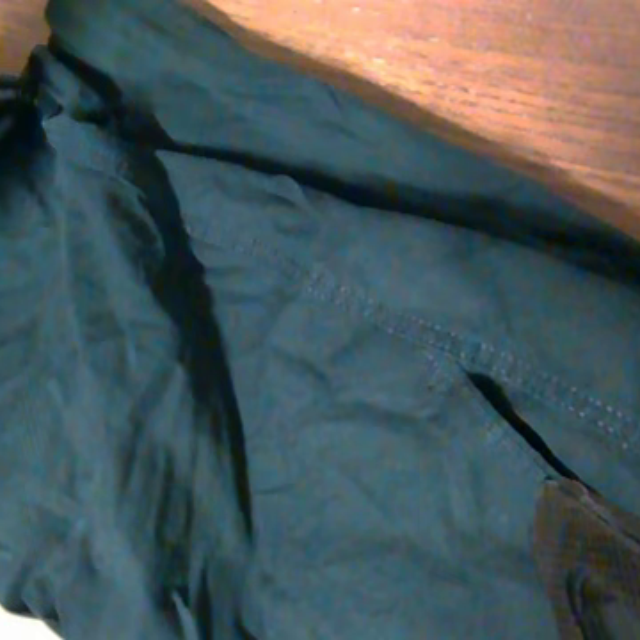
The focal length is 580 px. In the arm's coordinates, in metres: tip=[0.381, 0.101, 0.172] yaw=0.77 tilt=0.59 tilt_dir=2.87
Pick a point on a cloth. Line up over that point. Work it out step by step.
Cloth: at (356, 392)
Going straight down, the gripper lands at: (368, 425)
Offset right in the image ≈ -0.004 m
Offset up in the image ≈ 0.014 m
Image right, in the arm's axes = (cos(yaw), sin(yaw)) = (cos(0.77), sin(0.77)) = (0.718, 0.696)
Image up, in the arm's axes = (-sin(yaw), cos(yaw)) = (-0.696, 0.718)
Move = offset right · image right + offset up · image up = -0.004 · (0.718, 0.696) + 0.014 · (-0.696, 0.718) = (-0.013, 0.007) m
New position = tip + move = (0.381, 0.101) + (-0.013, 0.007) = (0.368, 0.108) m
Distance to move = √((-0.013)² + 0.007²) = 0.015 m
Lined up already (within 0.02 m)? 0.015 < 0.02, so yes
